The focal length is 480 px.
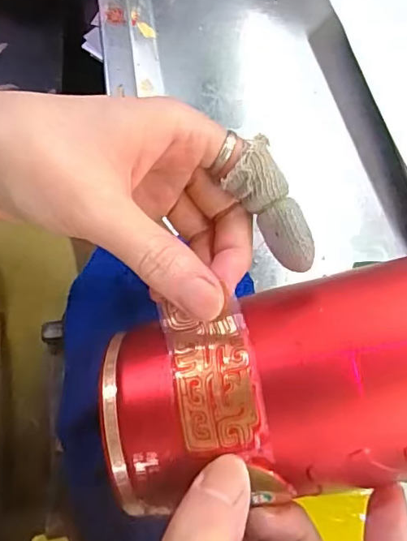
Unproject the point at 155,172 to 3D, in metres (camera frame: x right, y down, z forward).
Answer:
(-0.021, -0.045, 0.211)

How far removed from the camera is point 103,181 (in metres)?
0.17

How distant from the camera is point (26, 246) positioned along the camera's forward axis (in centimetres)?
40.3

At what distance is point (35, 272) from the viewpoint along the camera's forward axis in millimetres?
395

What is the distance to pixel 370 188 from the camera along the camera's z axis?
363mm

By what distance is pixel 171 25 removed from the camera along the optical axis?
387 millimetres

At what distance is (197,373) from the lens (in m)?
0.20

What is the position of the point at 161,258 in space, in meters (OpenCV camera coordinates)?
(-0.016, -0.006, 0.181)

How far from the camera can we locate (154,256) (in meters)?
0.18

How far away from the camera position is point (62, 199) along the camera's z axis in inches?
6.73

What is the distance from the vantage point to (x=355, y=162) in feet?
1.20

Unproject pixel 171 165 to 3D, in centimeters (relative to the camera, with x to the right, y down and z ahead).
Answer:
(-1.4, -4.6, 20.3)
